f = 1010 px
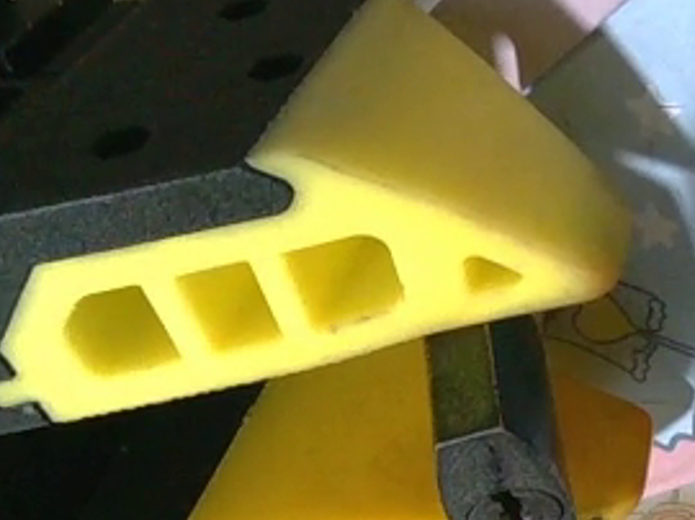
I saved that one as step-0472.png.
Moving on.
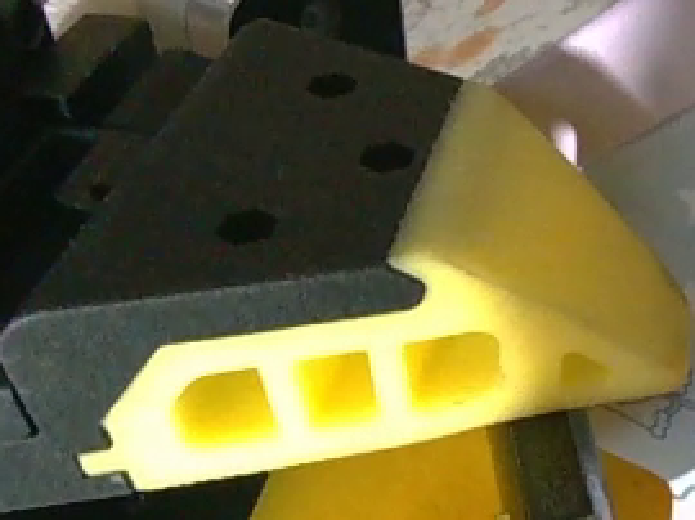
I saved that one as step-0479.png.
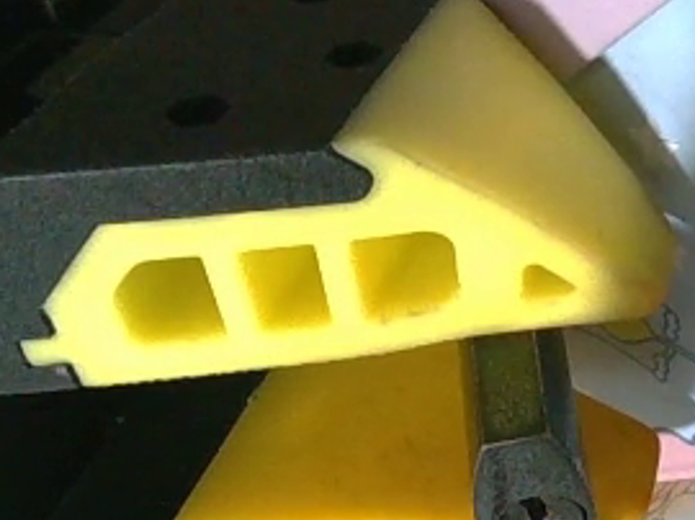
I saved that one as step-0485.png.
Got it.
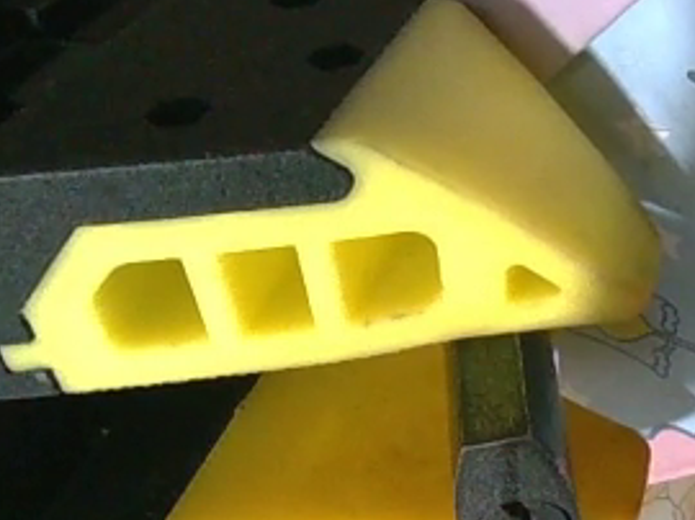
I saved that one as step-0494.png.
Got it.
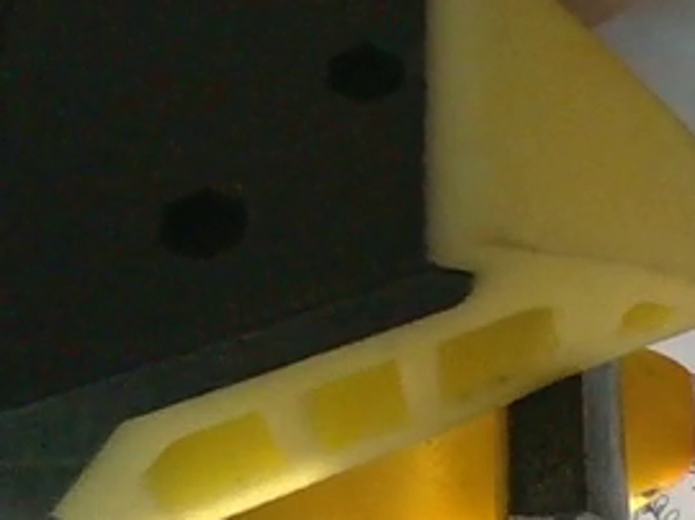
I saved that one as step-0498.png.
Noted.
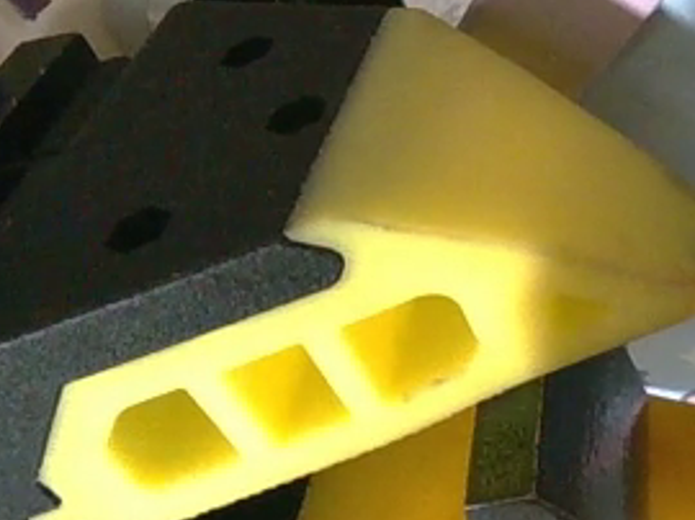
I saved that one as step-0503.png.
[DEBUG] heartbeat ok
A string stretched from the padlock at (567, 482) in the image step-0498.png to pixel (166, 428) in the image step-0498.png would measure 3.8 centimetres.
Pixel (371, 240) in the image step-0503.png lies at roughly 8.0 centimetres from the camera.
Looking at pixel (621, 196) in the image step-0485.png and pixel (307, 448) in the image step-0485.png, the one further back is pixel (307, 448) in the image step-0485.png.
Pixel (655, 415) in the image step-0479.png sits 13.0 centimetres from the camera.
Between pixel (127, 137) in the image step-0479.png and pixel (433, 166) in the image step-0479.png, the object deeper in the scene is pixel (127, 137) in the image step-0479.png.
